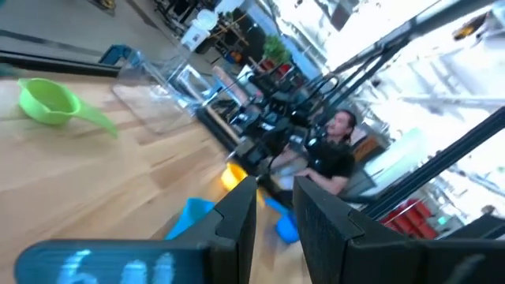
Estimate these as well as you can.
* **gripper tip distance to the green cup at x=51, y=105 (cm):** 39.9
